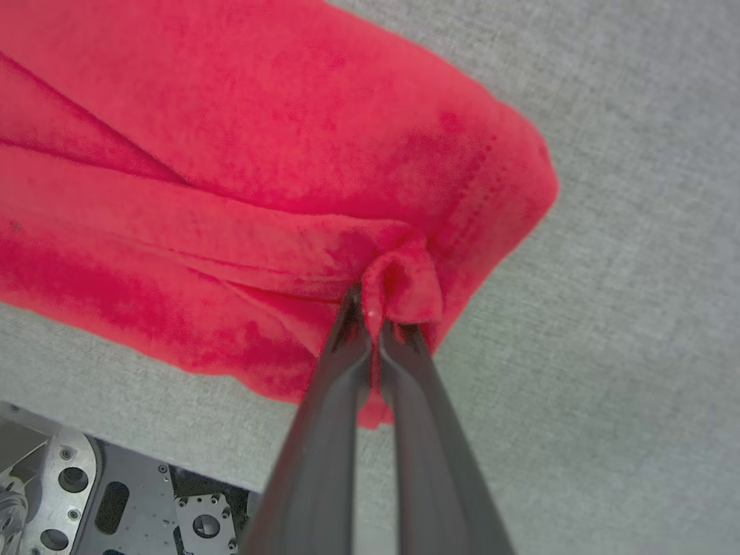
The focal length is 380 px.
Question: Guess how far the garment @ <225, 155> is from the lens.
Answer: 9.9 centimeters.

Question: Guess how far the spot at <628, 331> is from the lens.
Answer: 11.7 centimeters.

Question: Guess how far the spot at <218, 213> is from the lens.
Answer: 9.9 centimeters.

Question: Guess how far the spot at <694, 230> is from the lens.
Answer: 11.1 centimeters.

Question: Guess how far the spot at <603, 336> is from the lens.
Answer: 11.7 centimeters.

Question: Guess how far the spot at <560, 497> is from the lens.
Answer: 13.5 centimeters.

